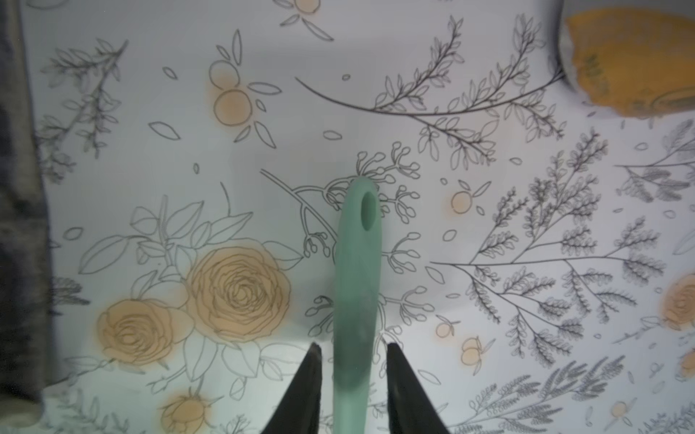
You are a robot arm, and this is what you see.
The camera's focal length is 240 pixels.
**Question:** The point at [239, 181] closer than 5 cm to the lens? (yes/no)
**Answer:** no

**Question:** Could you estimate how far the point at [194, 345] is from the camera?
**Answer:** 10.0 cm

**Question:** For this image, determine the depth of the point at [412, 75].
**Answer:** 9.4 cm

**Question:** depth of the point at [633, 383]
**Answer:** 13.4 cm

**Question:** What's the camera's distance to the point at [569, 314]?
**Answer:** 12.1 cm

